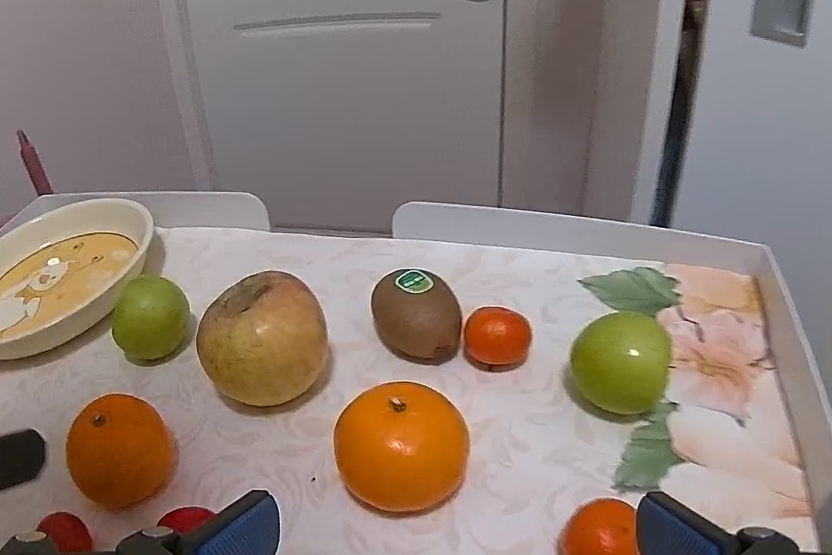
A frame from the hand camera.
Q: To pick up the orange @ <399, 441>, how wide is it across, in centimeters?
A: about 6.0 centimeters
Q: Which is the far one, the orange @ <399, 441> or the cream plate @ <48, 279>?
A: the cream plate
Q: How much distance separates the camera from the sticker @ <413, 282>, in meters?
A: about 0.336 meters
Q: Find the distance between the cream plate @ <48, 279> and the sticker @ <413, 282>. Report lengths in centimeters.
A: about 33.3 centimeters
